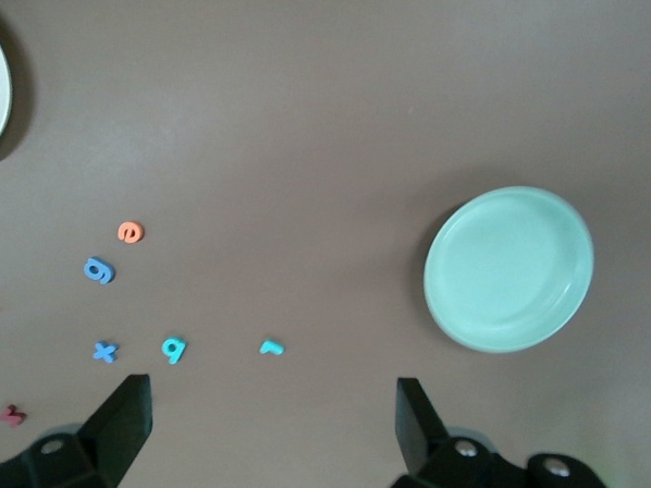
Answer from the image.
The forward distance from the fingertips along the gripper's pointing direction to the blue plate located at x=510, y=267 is 14 inches.
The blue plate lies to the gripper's right.
